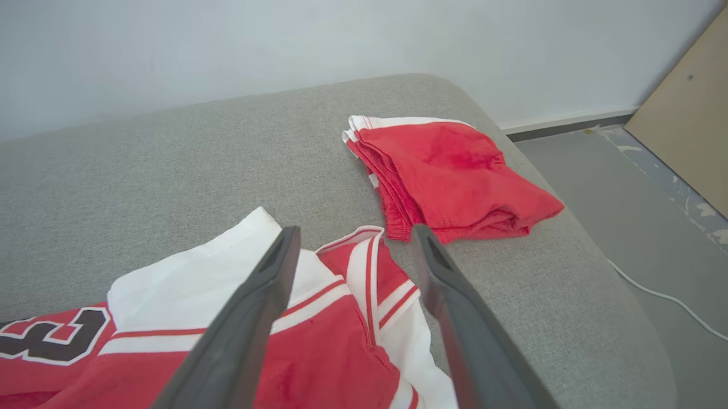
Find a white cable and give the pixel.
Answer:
(677, 300)

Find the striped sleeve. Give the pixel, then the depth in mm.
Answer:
(369, 273), 193 mm

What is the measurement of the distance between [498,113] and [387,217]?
648mm

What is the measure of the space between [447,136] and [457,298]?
23.1cm

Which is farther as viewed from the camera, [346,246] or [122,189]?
[122,189]

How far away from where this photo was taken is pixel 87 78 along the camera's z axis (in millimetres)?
420

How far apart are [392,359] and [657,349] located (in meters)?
0.23

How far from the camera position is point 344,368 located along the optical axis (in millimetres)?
156

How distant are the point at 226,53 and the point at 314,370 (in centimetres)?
51.3

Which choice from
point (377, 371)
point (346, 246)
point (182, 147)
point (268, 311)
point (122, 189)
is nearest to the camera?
point (268, 311)

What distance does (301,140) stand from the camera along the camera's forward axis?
313 millimetres

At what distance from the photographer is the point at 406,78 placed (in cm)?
42.7

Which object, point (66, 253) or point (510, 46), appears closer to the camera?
point (66, 253)

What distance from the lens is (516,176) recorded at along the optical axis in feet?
0.87

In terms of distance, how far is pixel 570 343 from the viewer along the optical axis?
0.21 m

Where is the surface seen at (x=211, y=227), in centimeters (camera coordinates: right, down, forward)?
(-13.6, 0.2, 24.2)

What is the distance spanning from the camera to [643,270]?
1.938 feet

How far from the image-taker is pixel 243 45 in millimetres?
448

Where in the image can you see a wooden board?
(691,107)

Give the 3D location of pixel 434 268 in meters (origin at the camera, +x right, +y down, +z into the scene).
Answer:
(0.021, 0.014, 0.086)
